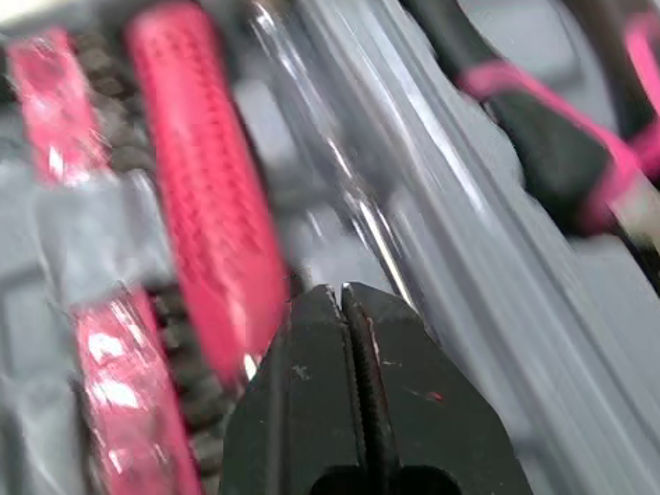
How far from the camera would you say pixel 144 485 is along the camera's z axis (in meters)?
0.097

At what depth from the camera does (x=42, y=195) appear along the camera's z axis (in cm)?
12.3

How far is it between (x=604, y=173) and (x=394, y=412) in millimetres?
83

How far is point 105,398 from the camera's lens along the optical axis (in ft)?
0.340

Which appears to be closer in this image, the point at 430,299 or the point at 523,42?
the point at 430,299

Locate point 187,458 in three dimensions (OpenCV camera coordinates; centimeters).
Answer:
(-2.7, 4.0, 9.9)

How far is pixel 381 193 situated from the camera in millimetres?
127

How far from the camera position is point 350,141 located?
5.29 inches

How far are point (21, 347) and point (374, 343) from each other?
8.6 cm

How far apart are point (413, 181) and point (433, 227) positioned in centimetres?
1.2

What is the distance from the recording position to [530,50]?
0.145 meters

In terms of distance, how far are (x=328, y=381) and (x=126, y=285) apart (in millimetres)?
65

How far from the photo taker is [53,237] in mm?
119

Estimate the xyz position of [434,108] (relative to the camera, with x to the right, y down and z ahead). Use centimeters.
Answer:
(2.4, -3.3, 13.2)

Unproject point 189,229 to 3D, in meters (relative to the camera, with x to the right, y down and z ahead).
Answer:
(-0.030, -0.004, 0.116)

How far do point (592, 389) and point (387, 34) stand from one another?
3.80 inches

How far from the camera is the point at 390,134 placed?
129mm

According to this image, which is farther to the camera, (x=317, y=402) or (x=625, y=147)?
(x=625, y=147)

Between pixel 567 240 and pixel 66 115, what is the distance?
122 mm

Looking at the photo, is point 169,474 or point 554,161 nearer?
point 169,474

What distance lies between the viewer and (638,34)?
0.455 ft

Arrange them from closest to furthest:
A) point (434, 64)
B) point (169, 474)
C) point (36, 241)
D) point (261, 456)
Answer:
point (261, 456), point (169, 474), point (36, 241), point (434, 64)

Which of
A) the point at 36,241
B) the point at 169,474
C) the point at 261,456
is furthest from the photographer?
the point at 36,241
